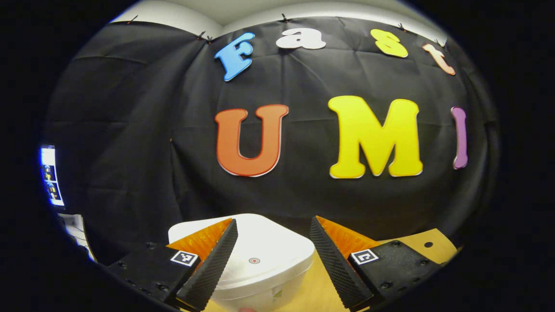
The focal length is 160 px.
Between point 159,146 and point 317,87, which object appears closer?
point 317,87

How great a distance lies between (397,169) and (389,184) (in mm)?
62

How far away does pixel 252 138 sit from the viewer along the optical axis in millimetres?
541

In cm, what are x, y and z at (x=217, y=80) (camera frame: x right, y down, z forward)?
(-28.8, -41.1, 61.7)

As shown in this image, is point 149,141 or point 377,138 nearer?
point 377,138

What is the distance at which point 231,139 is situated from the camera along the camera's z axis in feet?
1.84

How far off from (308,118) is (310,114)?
1.6 cm

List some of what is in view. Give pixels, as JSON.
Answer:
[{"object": "white bin lid", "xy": [258, 250]}]

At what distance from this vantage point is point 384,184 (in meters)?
0.40

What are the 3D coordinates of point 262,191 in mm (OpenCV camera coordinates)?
(-52, 139, 517)

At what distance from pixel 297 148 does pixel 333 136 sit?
0.13 meters

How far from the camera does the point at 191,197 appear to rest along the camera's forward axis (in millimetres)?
611

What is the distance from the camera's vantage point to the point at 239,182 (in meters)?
0.54

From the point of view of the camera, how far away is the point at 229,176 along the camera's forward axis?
553 millimetres

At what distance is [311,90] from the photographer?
495mm

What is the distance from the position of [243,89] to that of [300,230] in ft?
2.16

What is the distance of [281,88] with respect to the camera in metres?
0.53

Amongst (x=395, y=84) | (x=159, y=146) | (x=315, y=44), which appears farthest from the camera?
(x=159, y=146)
